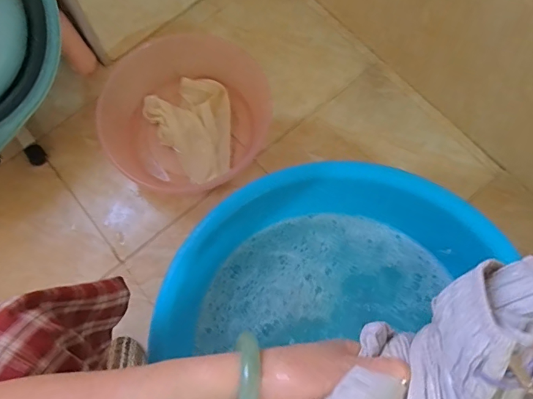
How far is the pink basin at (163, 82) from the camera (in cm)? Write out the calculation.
Opposite edges: (96, 113), (271, 113)
True size ~ 31.1 cm
Size in the image = 271 - 96 = 175 px
Focal length ~ 440 px
Depth = focal length * true size / size in the image = 440 * 31.1 / 175 = 78.2 cm
